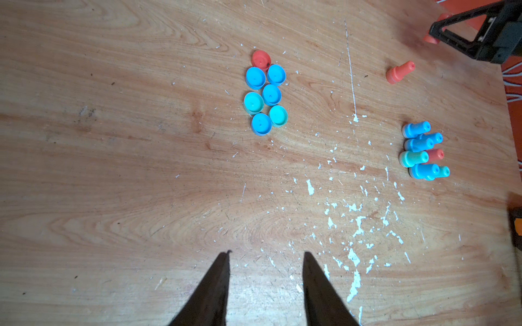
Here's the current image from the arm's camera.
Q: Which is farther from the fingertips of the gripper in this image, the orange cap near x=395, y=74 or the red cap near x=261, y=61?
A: orange cap
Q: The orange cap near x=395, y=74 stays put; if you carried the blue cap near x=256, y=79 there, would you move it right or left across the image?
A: right
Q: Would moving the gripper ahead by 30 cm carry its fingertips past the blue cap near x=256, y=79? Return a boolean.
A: true
